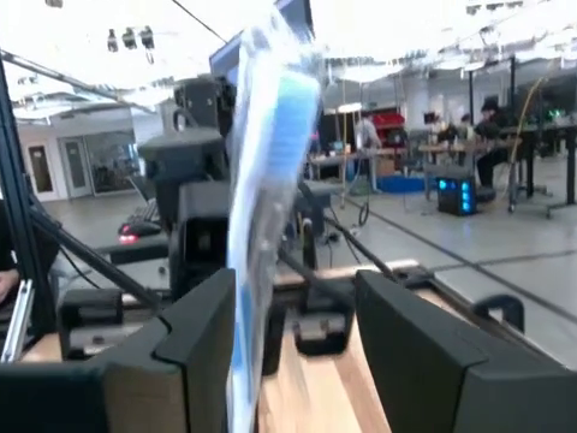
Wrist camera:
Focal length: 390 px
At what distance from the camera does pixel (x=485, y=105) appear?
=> Maybe 510 centimetres.
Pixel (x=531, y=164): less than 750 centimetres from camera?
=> yes
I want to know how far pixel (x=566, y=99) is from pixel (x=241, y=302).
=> Looks like 533 centimetres.
